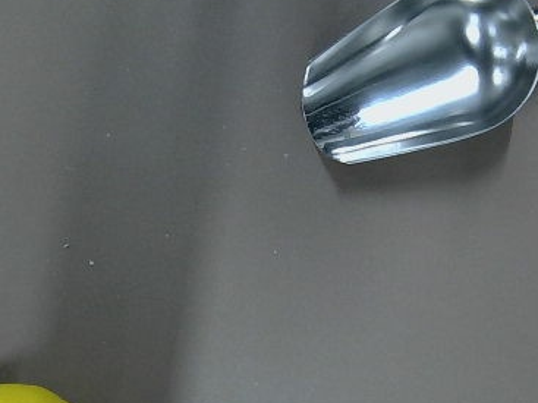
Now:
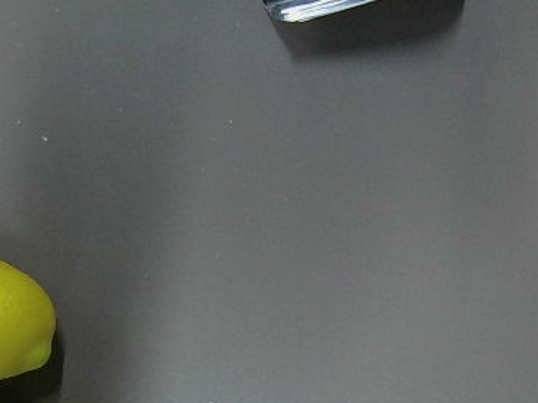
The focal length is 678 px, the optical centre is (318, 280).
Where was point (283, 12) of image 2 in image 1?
[333, 152]
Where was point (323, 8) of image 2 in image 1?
[371, 151]
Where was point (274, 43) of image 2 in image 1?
[321, 177]
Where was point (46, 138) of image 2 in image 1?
[92, 262]
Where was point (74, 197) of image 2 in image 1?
[117, 321]
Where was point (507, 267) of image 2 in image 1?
out of view
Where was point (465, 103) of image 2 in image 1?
[507, 242]
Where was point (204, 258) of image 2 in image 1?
[243, 386]
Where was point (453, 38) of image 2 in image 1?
[497, 178]
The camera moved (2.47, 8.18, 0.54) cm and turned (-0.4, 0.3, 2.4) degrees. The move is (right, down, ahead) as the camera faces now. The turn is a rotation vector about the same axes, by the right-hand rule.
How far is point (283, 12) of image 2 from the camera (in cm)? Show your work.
Same point in image 1: (333, 152)
Lens distortion: small
Corrected for the turn = (333, 152) rotated by (0.4, -0.3, -2.4) degrees = (324, 147)
Parallax in y = 147 - 12 = 135 px
Pixels from centre = 147 - 280 = -133 px
Depth = (focal length × move down - pixels from centre × move ahead) / parallax = (678 × 8.18 - (-133) × 0.54) / 135 = (5546.04 - (-71.82)) / 135 = 5617.86 / 135 = 41.6 cm
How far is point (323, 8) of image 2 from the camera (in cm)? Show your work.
Same point in image 1: (371, 151)
Lens distortion: small
Corrected for the turn = (371, 151) rotated by (0.4, -0.3, -2.4) degrees = (362, 144)
Parallax in y = 144 - 8 = 136 px
Pixels from centre = 144 - 280 = -136 px
Depth = (focal length × move down - pixels from centre × move ahead) / parallax = (678 × 8.18 - (-136) × 0.54) / 136 = (5546.04 - (-73.44)) / 136 = 5619.48 / 136 = 41.3 cm
